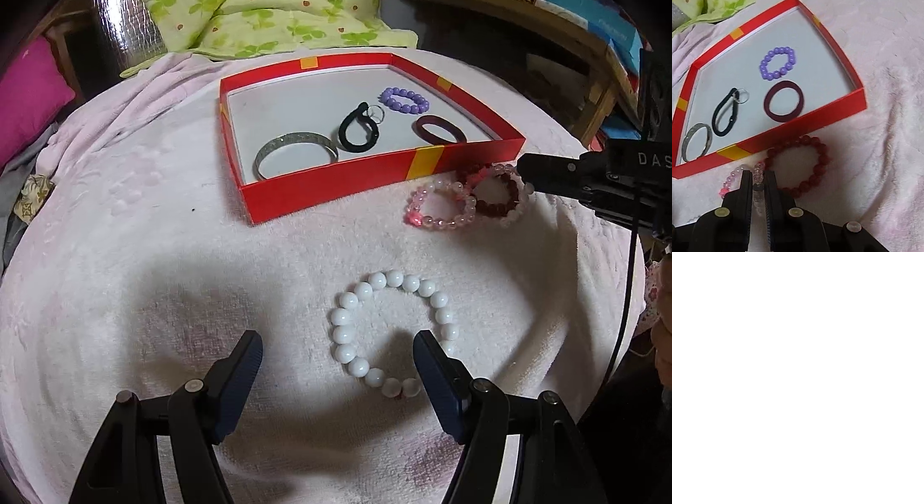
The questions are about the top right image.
What depth would a depth sensor at the camera report for the red box seen at column 801, row 130?

17 cm

What is the distance between the camera and the spot at pixel column 828, row 62?

21 cm

Is the spot at pixel column 731, row 99 nearer to the point the photo was taken from than the spot at pixel column 885, row 205? (Y/N)

N

Measure the red box seen at column 801, row 130 to the spot at pixel column 708, row 135, straight line.

13 cm

Which is farther out, the spot at pixel column 900, row 229 or the spot at pixel column 684, row 188?

the spot at pixel column 684, row 188

What's the distance from my viewpoint to the spot at pixel column 893, row 124?

15 cm

At what distance from the camera does the spot at pixel column 708, row 135 appear?

22 cm

If I drew a straight line from the spot at pixel column 893, row 124 to the spot at pixel column 885, row 205, how long would it be?

7 cm

